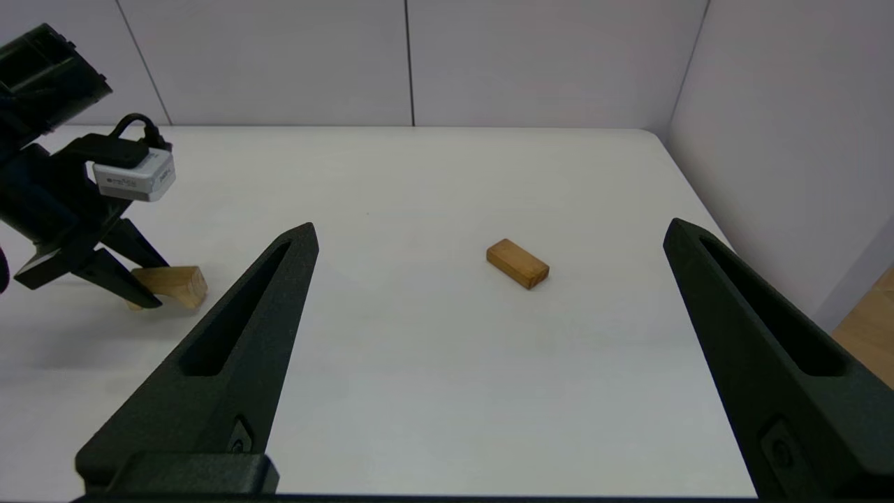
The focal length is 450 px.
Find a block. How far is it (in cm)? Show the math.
Location: (513, 260)
Edge pixels: (493, 246), (542, 280)
Span in pixels = sqrt((542 - 493)^2 + (280 - 246)^2) = 60 px
Physical span: about 6.1 cm
Depth = focal length * physical span / span in pixels = 450 * 6.1 / 60 = 45.8 cm
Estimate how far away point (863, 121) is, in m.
0.343
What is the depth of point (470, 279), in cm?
43.7
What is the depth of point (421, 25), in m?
0.603
